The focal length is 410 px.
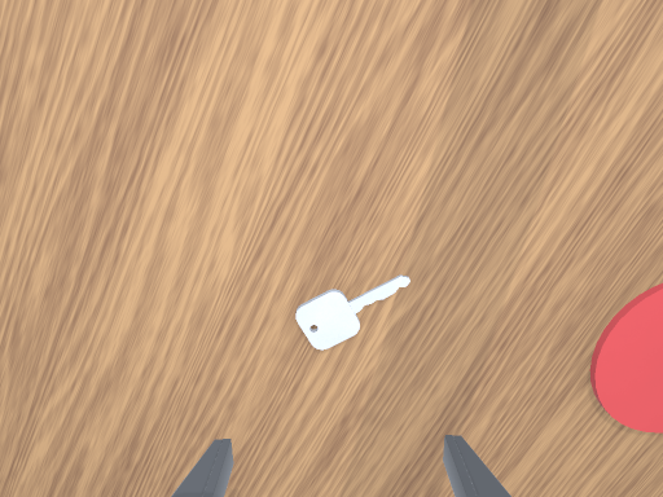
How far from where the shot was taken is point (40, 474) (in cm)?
22.0

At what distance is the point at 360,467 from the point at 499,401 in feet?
0.277

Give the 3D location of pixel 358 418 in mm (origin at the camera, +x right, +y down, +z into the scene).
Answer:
(14, 91, 217)

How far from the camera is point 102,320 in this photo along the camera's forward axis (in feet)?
0.637

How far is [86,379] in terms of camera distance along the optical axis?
203 millimetres

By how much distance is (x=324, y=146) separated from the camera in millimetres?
174

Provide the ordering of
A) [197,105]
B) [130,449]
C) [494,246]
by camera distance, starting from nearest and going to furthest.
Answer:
[197,105]
[494,246]
[130,449]

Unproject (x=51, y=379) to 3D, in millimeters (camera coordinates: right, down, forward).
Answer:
(-139, 65, 203)

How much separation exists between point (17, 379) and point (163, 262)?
9.9 centimetres

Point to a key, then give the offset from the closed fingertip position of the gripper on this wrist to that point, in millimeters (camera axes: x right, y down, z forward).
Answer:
(339, 313), offset (2, -29, 72)

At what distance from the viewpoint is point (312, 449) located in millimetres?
222

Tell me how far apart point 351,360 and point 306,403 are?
0.034 metres

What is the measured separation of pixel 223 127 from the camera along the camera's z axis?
0.558 feet

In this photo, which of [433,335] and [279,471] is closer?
[433,335]

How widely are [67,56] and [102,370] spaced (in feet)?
0.469

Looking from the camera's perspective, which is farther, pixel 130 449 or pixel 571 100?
pixel 130 449

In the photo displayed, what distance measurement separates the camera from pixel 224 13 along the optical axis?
6.20 inches

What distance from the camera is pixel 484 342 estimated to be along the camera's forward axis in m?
0.206
